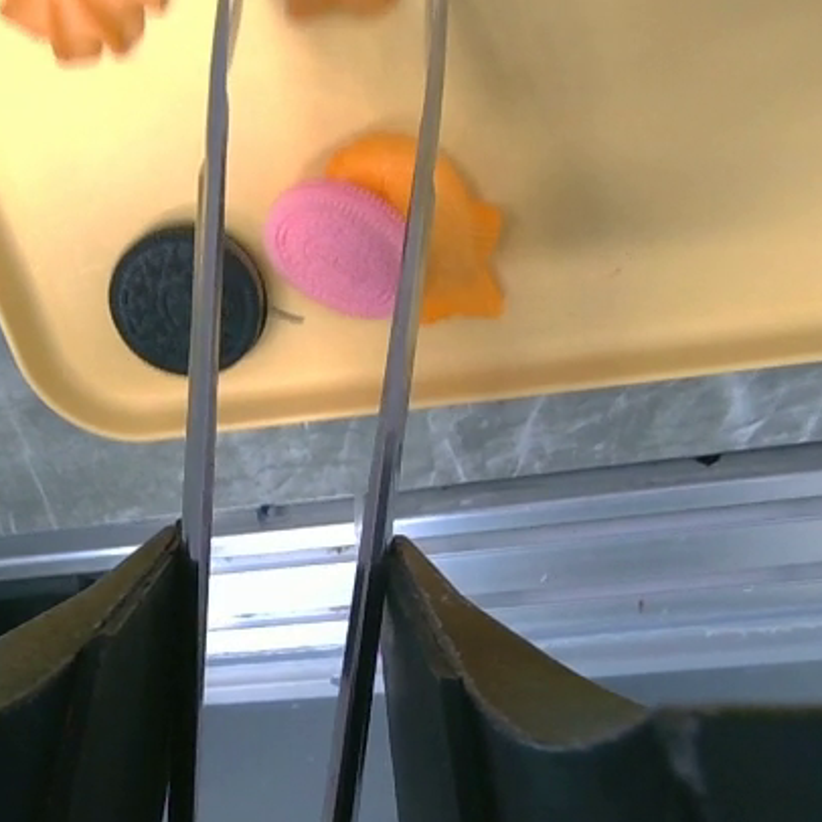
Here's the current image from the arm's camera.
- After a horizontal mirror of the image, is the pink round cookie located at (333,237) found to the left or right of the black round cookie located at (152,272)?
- Left
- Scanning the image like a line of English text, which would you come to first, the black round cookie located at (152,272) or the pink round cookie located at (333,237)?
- The black round cookie
